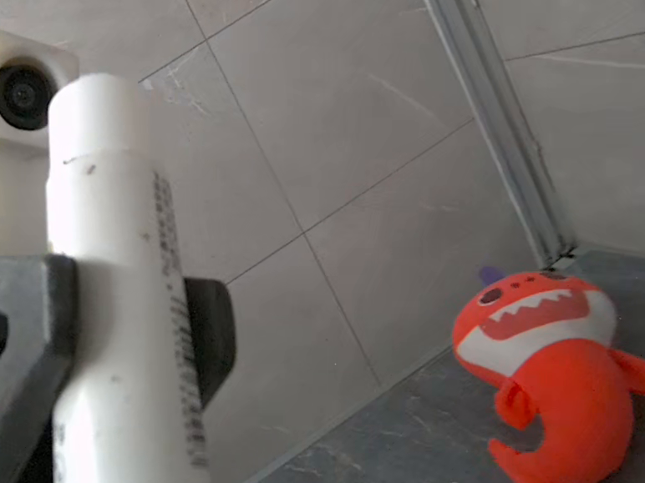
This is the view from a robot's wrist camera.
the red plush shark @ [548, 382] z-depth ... 54 cm
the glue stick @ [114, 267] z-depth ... 9 cm
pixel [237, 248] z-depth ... 70 cm
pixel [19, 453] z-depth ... 9 cm
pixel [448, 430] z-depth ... 62 cm
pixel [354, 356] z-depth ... 78 cm
